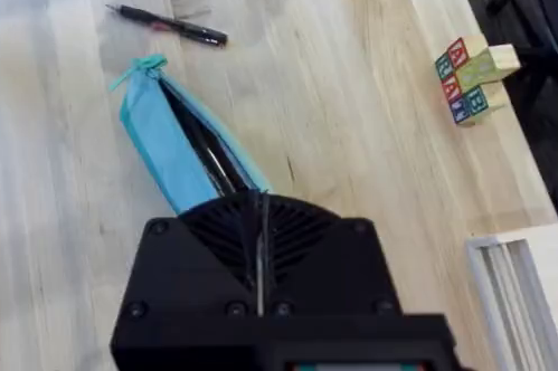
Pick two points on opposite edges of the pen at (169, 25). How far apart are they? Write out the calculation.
Actual size ≈ 14.6 cm
Opposite edges: (108, 7), (227, 42)
Size in the image = √((227 - 108)² + (42 - 7)²) = 124 px
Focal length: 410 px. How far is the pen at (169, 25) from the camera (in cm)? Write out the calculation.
Distance = focal length × actual size / size in the image = 410 × 14.6 / 124 = 48.3 cm
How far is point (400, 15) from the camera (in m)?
0.553
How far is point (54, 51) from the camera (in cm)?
45.9
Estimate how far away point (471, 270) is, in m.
0.472
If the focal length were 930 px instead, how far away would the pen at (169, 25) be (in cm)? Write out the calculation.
Distance = focal length × actual size / size in the image = 930 × 14.6 / 124 = 109.5 cm
